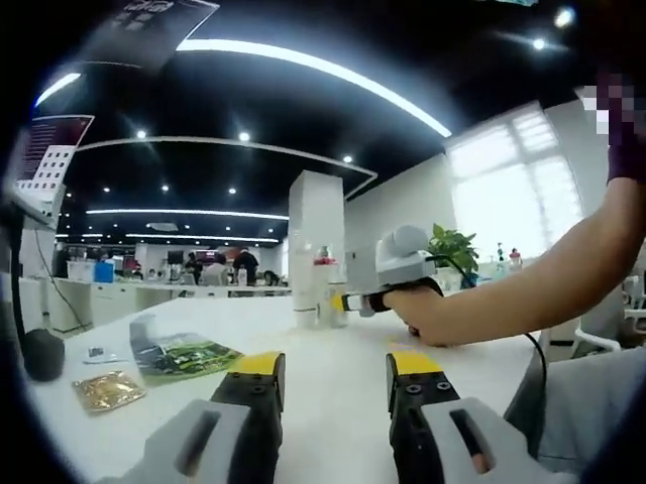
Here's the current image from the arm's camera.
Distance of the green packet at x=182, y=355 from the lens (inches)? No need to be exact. around 7in
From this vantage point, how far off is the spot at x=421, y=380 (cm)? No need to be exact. around 7cm
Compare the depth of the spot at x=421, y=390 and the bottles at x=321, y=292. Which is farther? the bottles at x=321, y=292
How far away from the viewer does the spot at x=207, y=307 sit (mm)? around 581mm
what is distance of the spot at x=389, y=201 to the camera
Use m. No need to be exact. around 3.21m
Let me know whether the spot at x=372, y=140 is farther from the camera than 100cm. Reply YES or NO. YES
